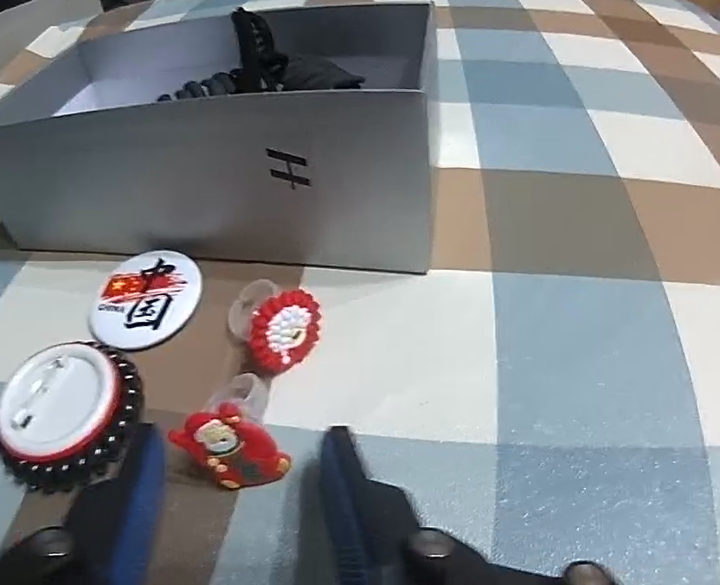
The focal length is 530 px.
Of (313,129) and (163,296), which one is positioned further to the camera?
(163,296)

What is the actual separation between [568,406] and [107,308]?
150mm

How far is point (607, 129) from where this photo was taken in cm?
23.7

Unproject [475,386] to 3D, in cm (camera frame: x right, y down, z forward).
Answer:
(3.3, 2.5, 14.5)

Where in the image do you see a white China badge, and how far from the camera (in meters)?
(145, 300), 0.167 meters

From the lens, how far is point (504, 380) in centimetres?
14.5

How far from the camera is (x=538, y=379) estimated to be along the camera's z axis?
0.144 meters

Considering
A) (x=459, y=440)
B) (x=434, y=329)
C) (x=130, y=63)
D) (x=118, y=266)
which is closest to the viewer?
(x=459, y=440)

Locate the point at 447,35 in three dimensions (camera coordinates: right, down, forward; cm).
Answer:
(6.8, -17.4, 33.6)

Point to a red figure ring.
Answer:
[230, 447]

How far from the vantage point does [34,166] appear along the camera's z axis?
16.8 cm

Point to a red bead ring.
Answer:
[282,328]

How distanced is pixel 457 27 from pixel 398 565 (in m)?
0.363

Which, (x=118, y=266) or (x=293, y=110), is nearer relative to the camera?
(x=293, y=110)

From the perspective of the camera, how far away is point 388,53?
214mm

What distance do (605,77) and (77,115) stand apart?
0.932ft

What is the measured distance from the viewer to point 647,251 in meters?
0.177

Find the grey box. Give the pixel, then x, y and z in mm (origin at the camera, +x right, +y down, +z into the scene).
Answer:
(230, 188), at (-40, -33, 163)

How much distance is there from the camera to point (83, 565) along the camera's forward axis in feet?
0.212

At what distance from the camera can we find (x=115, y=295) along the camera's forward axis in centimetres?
17.0

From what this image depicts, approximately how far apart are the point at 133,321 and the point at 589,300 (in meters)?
0.149
